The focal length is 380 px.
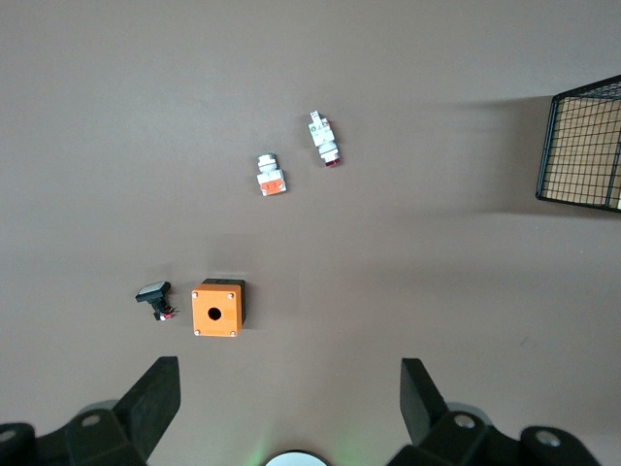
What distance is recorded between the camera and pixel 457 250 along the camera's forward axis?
621 mm

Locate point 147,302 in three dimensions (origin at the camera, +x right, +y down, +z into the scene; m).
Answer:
(-0.297, 0.117, 0.669)

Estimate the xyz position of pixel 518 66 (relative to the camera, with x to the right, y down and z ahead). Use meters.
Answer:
(0.309, -0.257, 0.561)

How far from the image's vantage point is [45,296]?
676 mm

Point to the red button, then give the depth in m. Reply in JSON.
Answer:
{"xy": [324, 140], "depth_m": 0.565}

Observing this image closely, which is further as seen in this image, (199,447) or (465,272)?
(199,447)

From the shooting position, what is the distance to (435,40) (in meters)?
0.560

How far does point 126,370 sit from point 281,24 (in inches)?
25.93

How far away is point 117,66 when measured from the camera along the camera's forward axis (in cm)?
59.1

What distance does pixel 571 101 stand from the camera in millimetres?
557

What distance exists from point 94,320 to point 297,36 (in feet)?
1.976

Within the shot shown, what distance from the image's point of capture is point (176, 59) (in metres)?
0.585

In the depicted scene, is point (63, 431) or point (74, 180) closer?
point (63, 431)

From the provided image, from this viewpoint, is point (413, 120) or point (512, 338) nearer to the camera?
point (413, 120)

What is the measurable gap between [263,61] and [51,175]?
1.329 ft

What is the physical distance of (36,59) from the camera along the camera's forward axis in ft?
1.954

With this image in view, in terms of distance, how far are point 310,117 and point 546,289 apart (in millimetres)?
485

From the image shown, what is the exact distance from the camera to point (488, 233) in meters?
0.613
